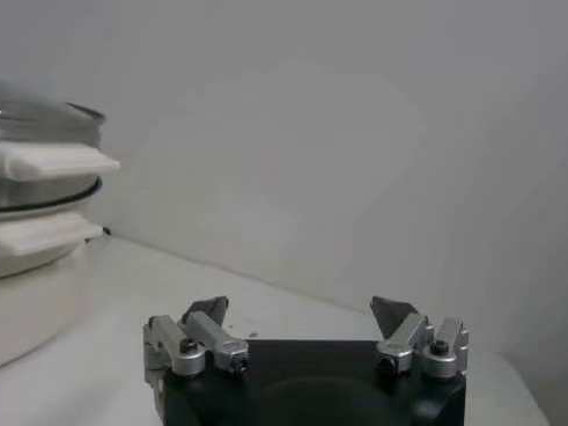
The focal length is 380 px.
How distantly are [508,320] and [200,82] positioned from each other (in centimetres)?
57.0

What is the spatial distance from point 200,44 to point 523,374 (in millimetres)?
682

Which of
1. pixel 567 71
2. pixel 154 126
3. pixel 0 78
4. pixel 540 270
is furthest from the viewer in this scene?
pixel 0 78

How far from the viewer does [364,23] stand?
0.50 metres

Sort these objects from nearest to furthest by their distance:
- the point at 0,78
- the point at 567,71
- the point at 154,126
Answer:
the point at 567,71 < the point at 154,126 < the point at 0,78

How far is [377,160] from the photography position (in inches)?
21.01

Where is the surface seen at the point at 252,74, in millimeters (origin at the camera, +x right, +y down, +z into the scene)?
(-46, -203, 557)

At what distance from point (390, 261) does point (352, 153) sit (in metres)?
0.17

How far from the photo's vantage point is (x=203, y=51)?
57.1 cm

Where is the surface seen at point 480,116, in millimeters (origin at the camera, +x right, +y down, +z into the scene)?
(255, -125, 491)

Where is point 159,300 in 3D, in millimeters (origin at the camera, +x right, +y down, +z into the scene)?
(-164, 115, 496)

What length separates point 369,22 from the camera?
0.50m

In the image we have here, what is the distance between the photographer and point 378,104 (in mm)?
519

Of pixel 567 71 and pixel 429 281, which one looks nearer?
pixel 567 71

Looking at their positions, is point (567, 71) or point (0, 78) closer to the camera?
point (567, 71)

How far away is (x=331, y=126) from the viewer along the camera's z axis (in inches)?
21.32

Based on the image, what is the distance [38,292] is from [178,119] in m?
0.35

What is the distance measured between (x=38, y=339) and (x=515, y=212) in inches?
22.52

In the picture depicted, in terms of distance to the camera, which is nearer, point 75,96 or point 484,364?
point 484,364

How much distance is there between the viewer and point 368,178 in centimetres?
54.2

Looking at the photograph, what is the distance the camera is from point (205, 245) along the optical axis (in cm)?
62.9

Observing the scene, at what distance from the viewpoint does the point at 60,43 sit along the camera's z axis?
2.075 ft

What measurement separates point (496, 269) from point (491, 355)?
128mm
